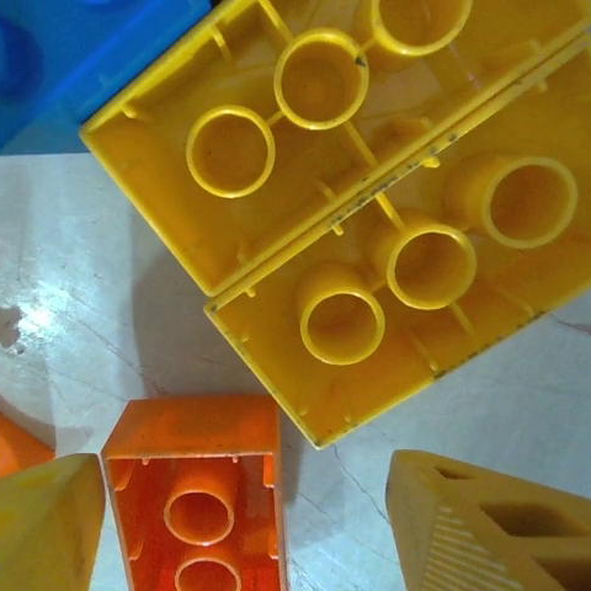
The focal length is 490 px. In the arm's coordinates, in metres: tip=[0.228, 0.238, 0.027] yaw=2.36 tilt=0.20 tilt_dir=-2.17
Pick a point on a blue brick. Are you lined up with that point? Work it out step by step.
Blue brick: pixel (33, 62)
Going straight down, the gripper lands at: (244, 479)
Error right in the picture ≈ -0.022 m
Error up in the picture ≈ 0.069 m
Picture right, in the arm's axes = (cos(yaw), sin(yaw)) = (cos(2.36), sin(2.36)) = (-0.710, 0.704)
Picture up, in the arm's axes = (-sin(yaw), cos(yaw)) = (-0.704, -0.710)
Move = error right × picture right + error up × picture up = -0.022 × (-0.710, 0.704) + 0.069 × (-0.704, -0.710) = (-0.033, -0.064) m
Goal = tip + move = (0.228, 0.238) + (-0.033, -0.064) = (0.195, 0.174) m
Length of the move = √((-0.033)² + (-0.064)²) = 0.072 m
Lined up (within 0.02 m)? 0.072 ≥ 0.02, so no
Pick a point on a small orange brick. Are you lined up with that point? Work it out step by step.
Small orange brick: pixel (197, 486)
Going straight down, the gripper lands at: (244, 479)
Error right in the picture ≈ -0.008 m
Error up in the picture ≈ 0.001 m
Picture right, in the arm's axes = (cos(yaw), sin(yaw)) = (cos(2.36), sin(2.36)) = (-0.710, 0.704)
Picture up, in the arm's axes = (-sin(yaw), cos(yaw)) = (-0.704, -0.710)
Move = error right × picture right + error up × picture up = -0.008 × (-0.710, 0.704) + 0.001 × (-0.704, -0.710) = (0.005, -0.006) m
Goal = tip + move = (0.228, 0.238) + (0.005, -0.006) = (0.233, 0.232) m
Length of the move = √(0.005² + (-0.006)²) = 0.008 m
Lined up (within 0.02 m)? 0.008 < 0.02, so yes
